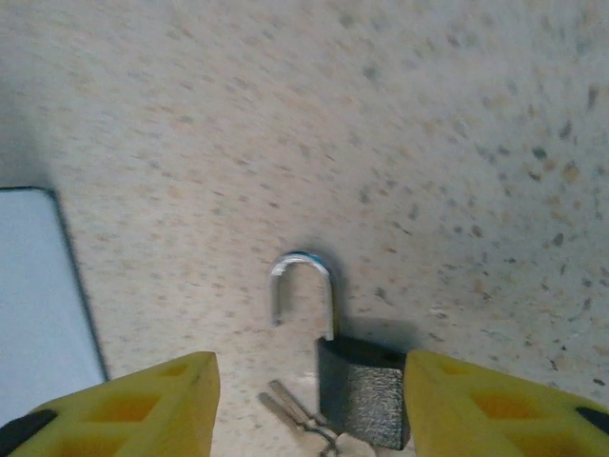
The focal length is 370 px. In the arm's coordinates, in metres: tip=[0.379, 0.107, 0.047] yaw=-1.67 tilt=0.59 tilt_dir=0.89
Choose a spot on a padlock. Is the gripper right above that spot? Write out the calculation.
Padlock: at (365, 390)
Going straight down, the gripper lands at: (365, 320)
Error right in the image ≈ 0.004 m
Error up in the image ≈ -0.020 m
Image right, in the arm's axes = (cos(yaw), sin(yaw)) = (cos(-1.67), sin(-1.67)) = (-0.099, -0.995)
Image up, in the arm's axes = (-sin(yaw), cos(yaw)) = (0.995, -0.099)
Move = error right * image right + error up * image up = 0.004 * (-0.099, -0.995) + (-0.020) * (0.995, -0.099) = (-0.020, -0.002) m
Target = tip + move = (0.379, 0.107) + (-0.020, -0.002) = (0.359, 0.105) m
Length of the move = sqrt((-0.020)^2 + (-0.002)^2) = 0.02010 m
Lined up (within 0.02 m)? 0.02010 >= 0.02, so no
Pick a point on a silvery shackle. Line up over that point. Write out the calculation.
Silvery shackle: at (330, 301)
Going straight down, the gripper lands at: (365, 320)
Error right in the image ≈ -0.012 m
Error up in the image ≈ 0.006 m
Image right, in the arm's axes = (cos(yaw), sin(yaw)) = (cos(-1.67), sin(-1.67)) = (-0.099, -0.995)
Image up, in the arm's axes = (-sin(yaw), cos(yaw)) = (0.995, -0.099)
Move = error right * image right + error up * image up = -0.012 * (-0.099, -0.995) + 0.006 * (0.995, -0.099) = (0.007, 0.011) m
Target = tip + move = (0.379, 0.107) + (0.007, 0.011) = (0.386, 0.118) m
Length of the move = sqrt(0.007^2 + 0.011^2) = 0.013 m
Already lined up (within 0.02 m)? 0.013 < 0.02, so yes
